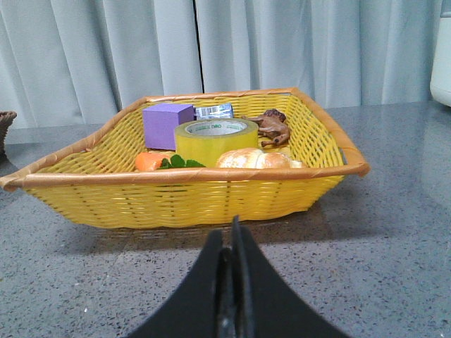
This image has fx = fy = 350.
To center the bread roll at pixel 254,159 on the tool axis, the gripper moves 1.0 in to the right and 1.6 in down.
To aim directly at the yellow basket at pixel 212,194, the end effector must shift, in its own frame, down.
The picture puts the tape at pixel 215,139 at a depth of 16.0 in.
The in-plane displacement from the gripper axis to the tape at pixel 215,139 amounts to 0.6 in to the left and 1.9 in down.
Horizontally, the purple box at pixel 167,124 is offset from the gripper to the left.
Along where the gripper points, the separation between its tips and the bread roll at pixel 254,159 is 8.1 in.
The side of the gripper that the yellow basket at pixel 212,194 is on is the left.
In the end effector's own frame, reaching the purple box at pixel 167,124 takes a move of 3.5 in to the left, 2.3 in down and 15.8 in forward.
